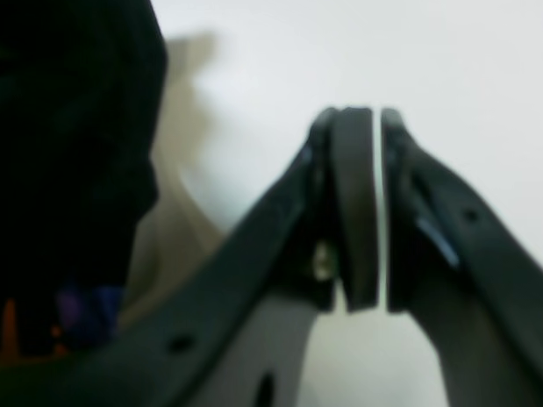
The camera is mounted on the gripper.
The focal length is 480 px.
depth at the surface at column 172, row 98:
251 millimeters
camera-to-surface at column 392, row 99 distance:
215 millimeters
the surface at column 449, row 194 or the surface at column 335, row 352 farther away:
the surface at column 335, row 352
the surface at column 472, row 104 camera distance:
202 millimeters
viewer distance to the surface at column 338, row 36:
234 millimeters
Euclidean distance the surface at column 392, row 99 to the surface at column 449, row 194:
141 millimeters
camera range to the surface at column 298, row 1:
247 millimeters
